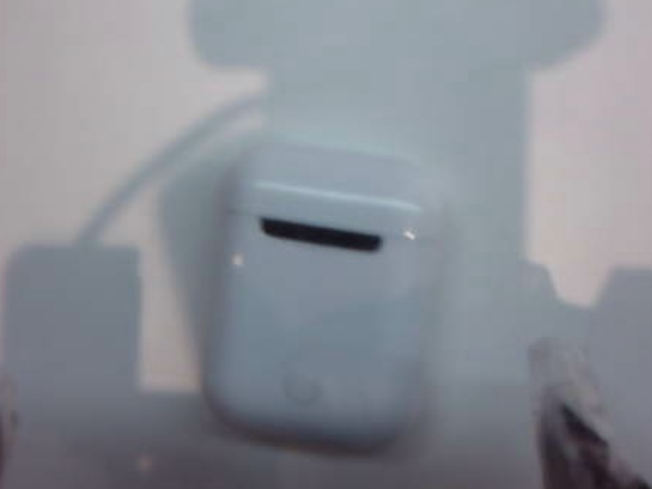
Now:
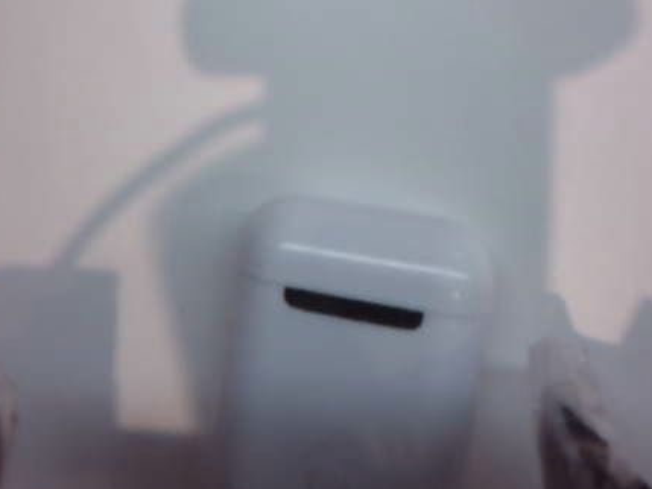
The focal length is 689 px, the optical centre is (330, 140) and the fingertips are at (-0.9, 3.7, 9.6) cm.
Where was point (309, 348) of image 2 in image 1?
[283, 271]
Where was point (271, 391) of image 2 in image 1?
[250, 310]
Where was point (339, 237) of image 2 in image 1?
[309, 174]
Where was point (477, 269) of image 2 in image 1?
[430, 202]
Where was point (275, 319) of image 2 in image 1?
[254, 246]
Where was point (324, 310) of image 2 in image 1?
[296, 237]
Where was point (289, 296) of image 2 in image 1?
[266, 227]
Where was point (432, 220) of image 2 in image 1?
[390, 161]
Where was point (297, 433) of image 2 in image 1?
[274, 345]
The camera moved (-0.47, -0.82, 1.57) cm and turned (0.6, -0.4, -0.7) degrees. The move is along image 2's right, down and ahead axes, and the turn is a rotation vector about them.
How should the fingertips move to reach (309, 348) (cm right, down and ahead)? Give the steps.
Match in image 1: (283, 271)
Lens distortion: small
With the camera's turn undone = (283, 271) rotated by (-0.6, 0.4, 0.7) degrees = (286, 278)
Shift in y = 278 - 348 = -70 px
Pixels from centre = 278 - 140 = 138 px
Depth = (focal length * move down - pixels from centre * move ahead) / shift = (689 * (-0.82) - 138 * 1.57) / (-70) = (-564.98 - 216.66) / (-70) = -781.64 / (-70) = 11.2 cm
Right of the camera = (x - centre x) * depth / focal length = (309 - 330) * 11.2 / 689 = -0.3 cm
Down from the camera = (y - centre y) * depth / focal length = (348 - 140) * 11.2 / 689 = 3.4 cm
From the fingertips = (right, down, depth) - fingertips = (-0.3, 3.4, 11.2) - (-0.9, 3.7, 9.6) = (0.6, -0.3, 1.6) cm
Would the fingertips close on that exact spot? no
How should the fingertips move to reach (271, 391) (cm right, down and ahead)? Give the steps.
Match in image 1: (250, 310)
Lens distortion: small
With the camera's turn undone = (250, 310) rotated by (-0.6, 0.4, 0.7) degrees = (253, 317)
Shift in y = 317 - 391 = -74 px
Pixels from centre = 317 - 140 = 177 px
Depth = (focal length * move down - pixels from centre * move ahead) / shift = (689 * (-0.82) - 177 * 1.57) / (-74) = (-564.98 - 277.89) / (-74) = -842.87 / (-74) = 11.4 cm
Right of the camera = (x - centre x) * depth / focal length = (271 - 330) * 11.4 / 689 = -1.0 cm
Down from the camera = (y - centre y) * depth / focal length = (391 - 140) * 11.4 / 689 = 4.2 cm
From the fingertips = (right, down, depth) - fingertips = (-1.0, 4.2, 11.4) - (-0.9, 3.7, 9.6) = (-0.1, 0.5, 1.8) cm
Would the fingertips close on that exact spot? maybe
